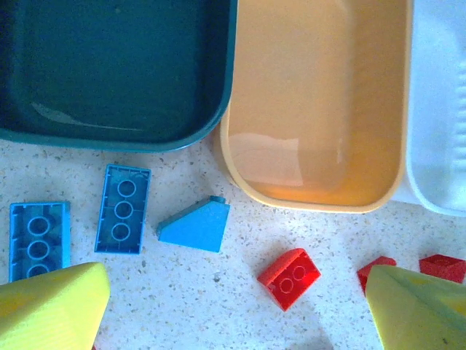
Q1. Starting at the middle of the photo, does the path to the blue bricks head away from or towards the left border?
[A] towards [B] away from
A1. [A] towards

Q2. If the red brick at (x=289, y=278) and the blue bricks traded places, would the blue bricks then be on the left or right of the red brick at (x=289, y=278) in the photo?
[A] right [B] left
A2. [A] right

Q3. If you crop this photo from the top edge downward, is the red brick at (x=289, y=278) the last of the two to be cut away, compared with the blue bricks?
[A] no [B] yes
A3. [B] yes

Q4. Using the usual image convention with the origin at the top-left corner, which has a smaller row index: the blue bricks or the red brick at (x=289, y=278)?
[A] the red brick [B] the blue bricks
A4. [B] the blue bricks

